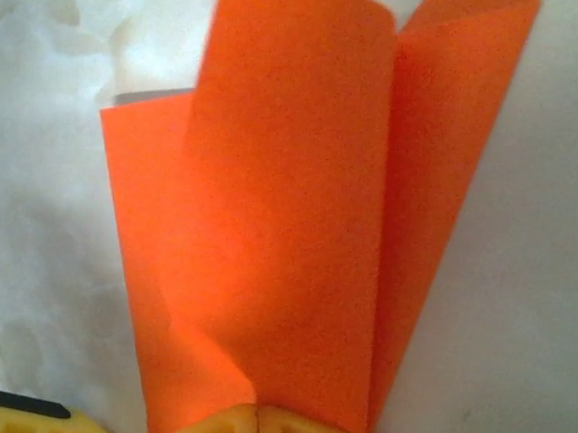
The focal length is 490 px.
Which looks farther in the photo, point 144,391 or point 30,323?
point 30,323

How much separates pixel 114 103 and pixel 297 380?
0.227 feet

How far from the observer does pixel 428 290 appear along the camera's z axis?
7.0cm

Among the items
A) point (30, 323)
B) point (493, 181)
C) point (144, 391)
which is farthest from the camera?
point (30, 323)

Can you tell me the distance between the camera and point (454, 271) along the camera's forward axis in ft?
0.222

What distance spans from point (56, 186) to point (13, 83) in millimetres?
32

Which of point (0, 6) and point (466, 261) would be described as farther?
point (0, 6)

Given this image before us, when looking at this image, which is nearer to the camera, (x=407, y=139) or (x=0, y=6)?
(x=407, y=139)

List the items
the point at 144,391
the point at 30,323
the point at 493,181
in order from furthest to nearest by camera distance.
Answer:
the point at 30,323 > the point at 144,391 > the point at 493,181

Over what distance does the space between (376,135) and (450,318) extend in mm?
27

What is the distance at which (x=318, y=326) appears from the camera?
7.5 cm

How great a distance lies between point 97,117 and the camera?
10.9 cm

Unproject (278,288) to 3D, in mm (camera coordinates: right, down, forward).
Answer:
(-2, 12, 78)

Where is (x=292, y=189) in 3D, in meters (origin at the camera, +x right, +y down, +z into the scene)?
(0.000, -0.004, 0.071)

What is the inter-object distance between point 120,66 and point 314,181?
0.188 ft

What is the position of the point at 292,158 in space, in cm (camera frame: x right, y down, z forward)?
(0.0, -0.8, 6.9)

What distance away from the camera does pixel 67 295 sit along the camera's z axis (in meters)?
0.127

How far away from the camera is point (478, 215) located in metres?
0.065

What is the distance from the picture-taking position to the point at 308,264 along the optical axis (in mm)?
74

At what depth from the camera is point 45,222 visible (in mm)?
129

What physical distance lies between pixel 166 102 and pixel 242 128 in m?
0.028

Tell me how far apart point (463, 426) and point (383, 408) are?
0.040ft

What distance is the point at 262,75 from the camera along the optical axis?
6.6cm
